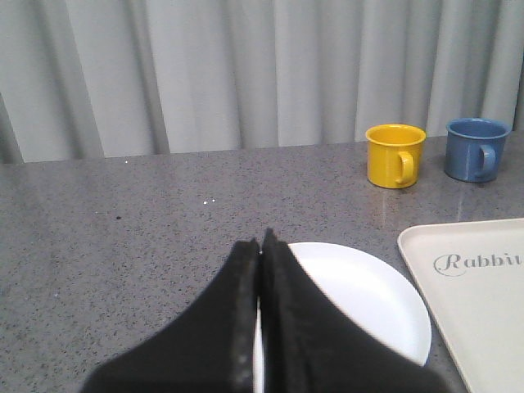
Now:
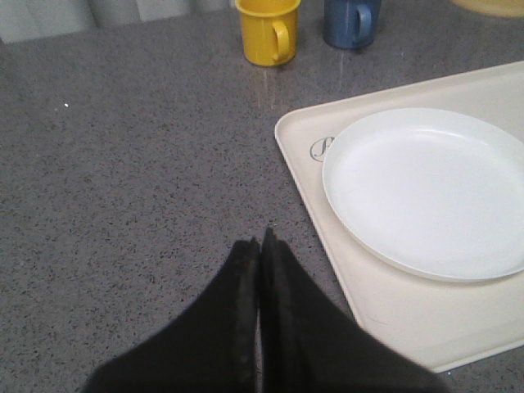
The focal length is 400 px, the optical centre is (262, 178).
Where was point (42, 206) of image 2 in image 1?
[187, 275]
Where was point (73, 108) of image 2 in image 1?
[218, 203]
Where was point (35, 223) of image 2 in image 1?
[179, 287]
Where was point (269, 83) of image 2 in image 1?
[391, 201]
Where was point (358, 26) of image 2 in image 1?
[481, 163]
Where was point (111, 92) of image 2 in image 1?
[250, 195]
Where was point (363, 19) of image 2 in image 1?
[487, 157]
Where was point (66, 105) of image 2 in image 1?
[213, 200]
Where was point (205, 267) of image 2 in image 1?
hidden
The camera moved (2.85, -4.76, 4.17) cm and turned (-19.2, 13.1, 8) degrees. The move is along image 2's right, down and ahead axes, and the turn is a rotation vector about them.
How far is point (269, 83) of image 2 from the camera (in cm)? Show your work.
In image 1: (391, 201)
Lens distortion: small
Corrected for the turn = (391, 201) rotated by (19.2, -13.1, -8) degrees = (291, 54)
Parallax in y = 54 - 83 = -29 px
Pixels from centre = 54 - 178 = -124 px
Depth = (focal length * move down - pixels from centre * move ahead) / parallax = (400 * (-4.76) - (-124) * 4.17) / (-29) = (-1904 - (-517.08)) / (-29) = -1386.92 / (-29) = 47.8 cm
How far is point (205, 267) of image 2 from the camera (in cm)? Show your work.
In image 1: hidden, so can't triangulate
Estimated depth: about 30.9 cm
